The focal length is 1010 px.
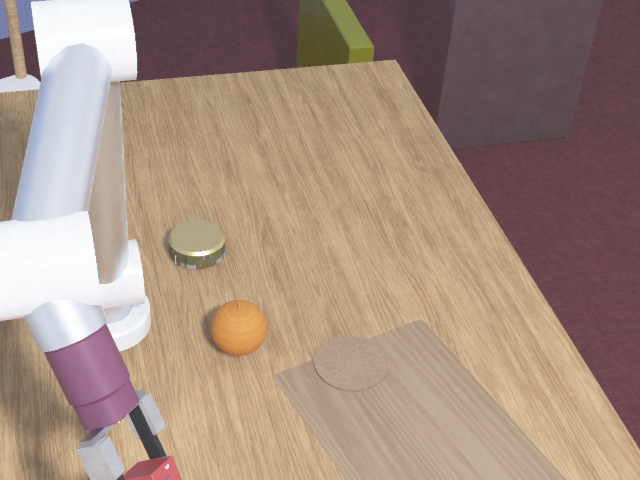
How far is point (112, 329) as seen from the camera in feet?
4.412

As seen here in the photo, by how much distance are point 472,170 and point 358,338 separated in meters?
1.835

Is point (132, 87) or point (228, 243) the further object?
point (132, 87)

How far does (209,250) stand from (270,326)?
15.6cm

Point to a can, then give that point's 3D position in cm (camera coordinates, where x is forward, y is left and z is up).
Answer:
(196, 244), at (148.9, 18.3, -0.7)

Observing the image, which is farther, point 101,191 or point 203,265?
point 203,265

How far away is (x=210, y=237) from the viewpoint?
4.933ft

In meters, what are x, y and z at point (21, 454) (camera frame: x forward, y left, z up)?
(1.222, 0.363, -0.261)

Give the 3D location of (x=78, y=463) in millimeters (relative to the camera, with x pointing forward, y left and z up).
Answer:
(1217, 292, -270)

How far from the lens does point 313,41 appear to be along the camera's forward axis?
9.687ft

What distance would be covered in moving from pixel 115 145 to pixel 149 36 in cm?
267.1

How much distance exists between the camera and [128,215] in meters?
1.588

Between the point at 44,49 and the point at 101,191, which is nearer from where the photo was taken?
the point at 44,49

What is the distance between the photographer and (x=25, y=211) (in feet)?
2.946

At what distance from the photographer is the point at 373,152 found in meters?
1.762

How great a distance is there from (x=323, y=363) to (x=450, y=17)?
181.3 cm

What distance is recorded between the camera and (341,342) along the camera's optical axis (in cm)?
139.4

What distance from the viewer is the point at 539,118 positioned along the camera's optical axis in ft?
10.644
